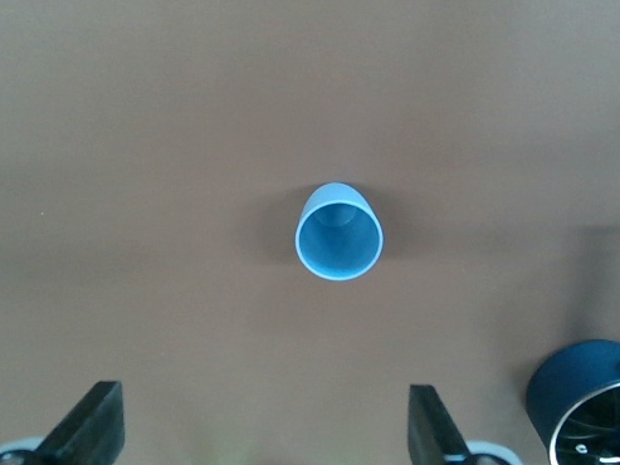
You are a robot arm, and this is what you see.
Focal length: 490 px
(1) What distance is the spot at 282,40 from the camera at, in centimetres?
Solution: 47.4 centimetres
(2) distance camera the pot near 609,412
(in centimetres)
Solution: 54.8 centimetres
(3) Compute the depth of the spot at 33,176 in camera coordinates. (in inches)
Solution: 20.7 inches
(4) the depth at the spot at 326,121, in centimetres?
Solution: 50.2 centimetres
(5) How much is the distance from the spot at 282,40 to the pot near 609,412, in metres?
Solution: 0.537 metres
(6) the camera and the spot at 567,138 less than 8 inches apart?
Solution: no
